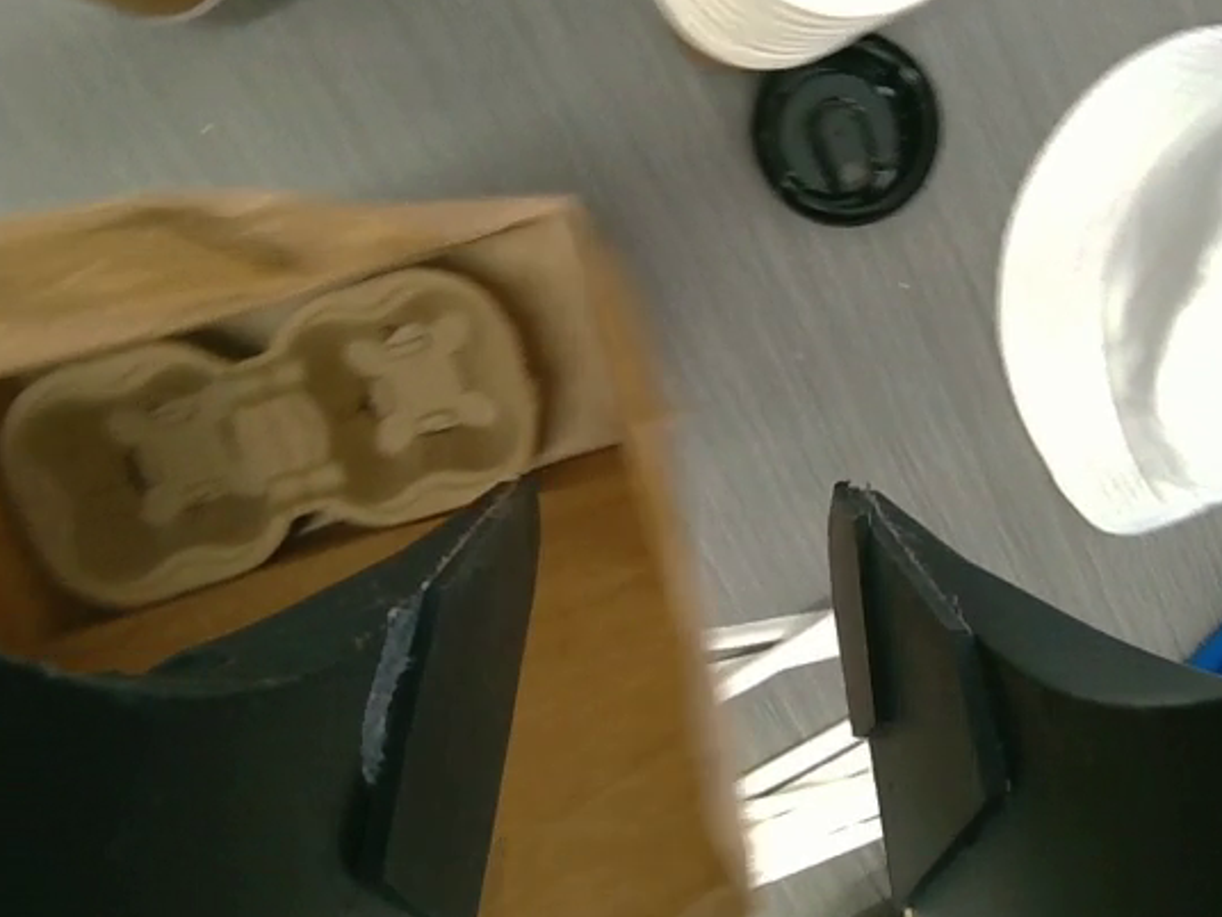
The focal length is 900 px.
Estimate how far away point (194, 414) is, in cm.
36.6
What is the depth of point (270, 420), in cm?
37.0
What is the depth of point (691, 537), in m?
0.457
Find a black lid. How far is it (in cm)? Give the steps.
Pixel: (844, 126)
Opposite edges: (762, 171), (936, 103)
Span in pixels = sqrt((936 - 762)**2 + (171 - 103)**2) = 187 px
Physical span ~ 8.7 cm
Depth = focal length * physical span / span in pixels = 900 * 8.7 / 187 = 41.9 cm
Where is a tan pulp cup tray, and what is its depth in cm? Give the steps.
Pixel: (165, 461)
Opposite edges: (19, 512), (524, 355)
Span in pixels = sqrt((524 - 19)**2 + (512 - 355)**2) = 529 px
Physical span ~ 21.4 cm
Depth = focal length * physical span / span in pixels = 900 * 21.4 / 529 = 36.4 cm
